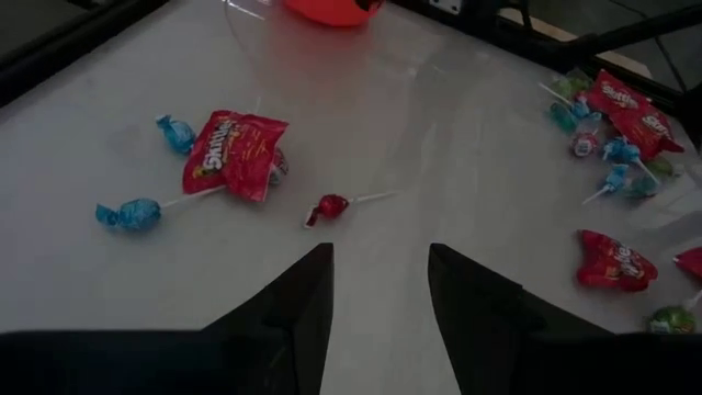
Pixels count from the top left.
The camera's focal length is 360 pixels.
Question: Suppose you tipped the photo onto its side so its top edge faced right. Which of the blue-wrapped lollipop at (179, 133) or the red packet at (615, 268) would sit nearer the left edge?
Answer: the red packet

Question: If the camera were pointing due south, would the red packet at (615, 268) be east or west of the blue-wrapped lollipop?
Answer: west

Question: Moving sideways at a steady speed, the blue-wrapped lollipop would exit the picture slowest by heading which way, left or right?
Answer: right

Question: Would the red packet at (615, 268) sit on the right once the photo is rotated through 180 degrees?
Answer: no

